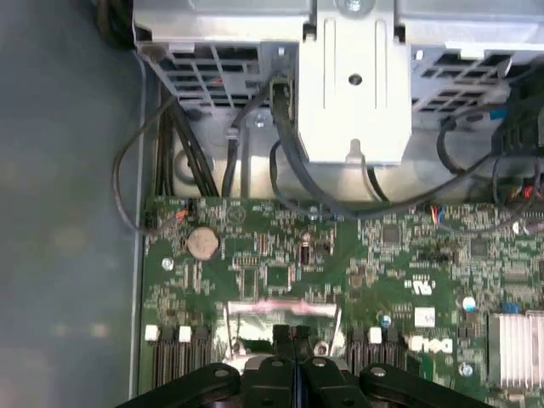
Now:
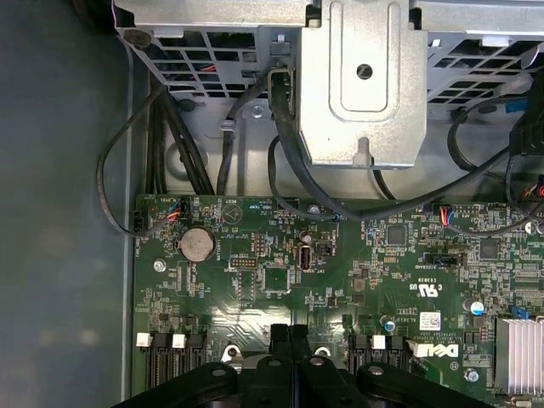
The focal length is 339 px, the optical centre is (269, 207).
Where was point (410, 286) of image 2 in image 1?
[405, 283]
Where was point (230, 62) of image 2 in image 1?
[236, 74]
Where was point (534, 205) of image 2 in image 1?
[519, 205]
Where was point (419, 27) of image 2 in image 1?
[403, 41]
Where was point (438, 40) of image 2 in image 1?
[421, 52]
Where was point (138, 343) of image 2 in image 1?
[147, 337]
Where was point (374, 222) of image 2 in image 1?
[369, 222]
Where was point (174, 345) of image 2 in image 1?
[181, 339]
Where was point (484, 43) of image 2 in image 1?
[462, 56]
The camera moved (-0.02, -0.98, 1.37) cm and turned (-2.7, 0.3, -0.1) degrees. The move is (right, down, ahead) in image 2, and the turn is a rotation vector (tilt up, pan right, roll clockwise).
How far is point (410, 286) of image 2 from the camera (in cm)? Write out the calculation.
In image 1: (405, 283)
Lens distortion: small
Without the rotation = (405, 283) rotated by (2.7, -0.3, 0.1) degrees = (402, 266)
Disparity in y = 266 - 286 = -20 px
Pixels from centre = 266 - 207 = 59 px
Depth = (focal length * move down - pixels from centre * move ahead) / disparity = (339 * (-0.98) - 59 * 1.37) / (-20) = (-332.22 - 80.83) / (-20) = -413.05 / (-20) = 20.7 cm
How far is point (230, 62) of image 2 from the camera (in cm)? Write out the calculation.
In image 1: (236, 74)
Lens distortion: small
Without the rotation = (236, 74) rotated by (2.7, -0.3, 0.1) degrees = (234, 55)
Disparity in y = 55 - 62 = -7 px, too small to triangulate
Estimated depth ~ 16.3 cm
